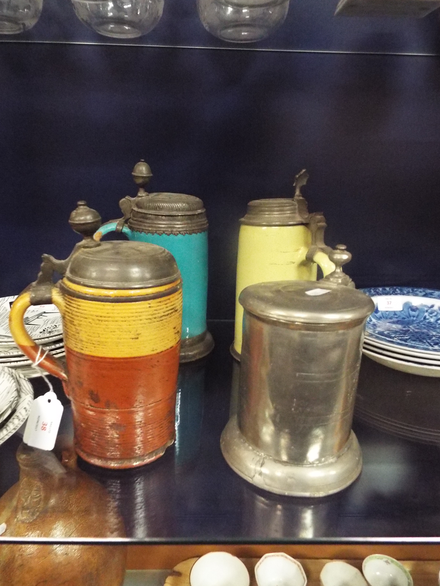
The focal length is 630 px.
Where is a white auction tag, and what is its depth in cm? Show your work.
Pixel: (43, 422)
Edges: (36, 447), (51, 391)
Apparent size = √((51 − 36)² + (447 − 391)²) = 58 px
True size ≈ 5.5 cm
Distance = focal length × true size / apparent size = 630 × 5.5 / 58 = 59.7 cm
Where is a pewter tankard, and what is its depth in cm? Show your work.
Pixel: (300, 384)
Edges: (286, 494), (338, 245)
Apparent size = √((338 − 286)² + (494 − 245)²) = 254 px
True size ≈ 22.0 cm
Distance = focal length × true size / apparent size = 630 × 22.0 / 254 = 54.6 cm
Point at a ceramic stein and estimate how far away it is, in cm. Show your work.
Pixel: (112, 342)
Edges: (84, 201), (131, 466)
Apparent size = √((131 − 84)² + (466 − 201)²) = 269 px
True size ≈ 23.4 cm
Distance = focal length × true size / apparent size = 630 × 23.4 / 269 = 54.8 cm
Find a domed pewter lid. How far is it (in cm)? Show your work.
Pixel: (310, 298)
Edges: (241, 304), (368, 296)
Apparent size = √((368 − 241)² + (304 − 296)²) = 127 px
True size ≈ 10.7 cm
Distance = focal length × true size / apparent size = 630 × 10.7 / 127 = 53.1 cm
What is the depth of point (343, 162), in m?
0.862
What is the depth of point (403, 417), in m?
0.673
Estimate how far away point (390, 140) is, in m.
0.857
